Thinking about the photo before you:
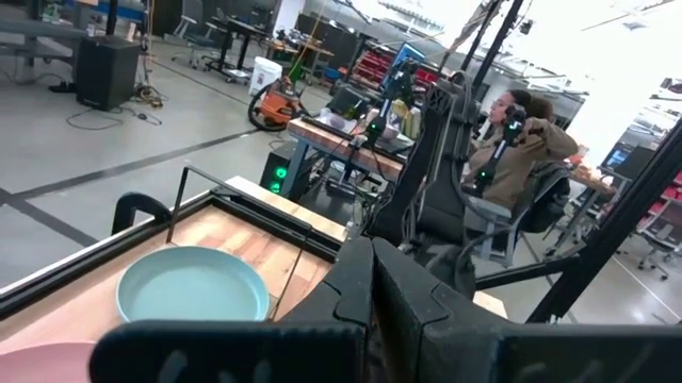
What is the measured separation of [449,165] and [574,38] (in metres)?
5.29

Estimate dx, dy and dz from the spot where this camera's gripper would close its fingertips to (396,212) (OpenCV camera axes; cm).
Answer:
(9.3, 1.5, 55.2)

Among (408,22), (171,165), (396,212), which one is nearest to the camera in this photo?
(396,212)

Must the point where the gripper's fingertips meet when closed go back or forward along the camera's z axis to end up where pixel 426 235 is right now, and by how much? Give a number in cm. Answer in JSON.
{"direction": "forward", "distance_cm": 33.0}

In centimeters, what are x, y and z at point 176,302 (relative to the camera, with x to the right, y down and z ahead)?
(-22.1, 14.4, 45.4)

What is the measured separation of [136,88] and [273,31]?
7.279ft

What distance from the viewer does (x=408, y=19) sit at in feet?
15.52

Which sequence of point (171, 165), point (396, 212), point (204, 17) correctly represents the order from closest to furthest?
point (396, 212) < point (171, 165) < point (204, 17)

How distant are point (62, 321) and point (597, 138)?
5452 mm

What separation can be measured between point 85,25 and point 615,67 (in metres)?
5.98

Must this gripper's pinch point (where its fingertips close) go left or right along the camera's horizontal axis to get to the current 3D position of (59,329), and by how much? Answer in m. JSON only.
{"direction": "left", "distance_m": 0.314}

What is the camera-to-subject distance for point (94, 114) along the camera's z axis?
3.06 m

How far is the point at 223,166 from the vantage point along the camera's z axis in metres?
3.11

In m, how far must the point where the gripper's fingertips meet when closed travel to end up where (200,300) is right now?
0.44

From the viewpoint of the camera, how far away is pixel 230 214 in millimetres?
767

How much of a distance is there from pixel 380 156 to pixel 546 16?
169.15 inches

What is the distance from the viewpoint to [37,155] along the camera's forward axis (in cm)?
221.9

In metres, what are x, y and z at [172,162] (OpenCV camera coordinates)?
(-1.418, -0.267, 2.845)

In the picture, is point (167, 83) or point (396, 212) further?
point (167, 83)

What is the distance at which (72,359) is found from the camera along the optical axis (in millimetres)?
333

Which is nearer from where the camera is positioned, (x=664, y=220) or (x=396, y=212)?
(x=396, y=212)

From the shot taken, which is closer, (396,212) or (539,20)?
(396,212)

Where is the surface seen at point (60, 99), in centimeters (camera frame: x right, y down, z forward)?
(-254.2, -85.4, 306.3)

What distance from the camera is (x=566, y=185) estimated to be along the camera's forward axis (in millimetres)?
2114

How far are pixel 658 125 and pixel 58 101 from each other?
6429mm

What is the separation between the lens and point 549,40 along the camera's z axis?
458.4cm

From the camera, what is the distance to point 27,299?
41.1 centimetres
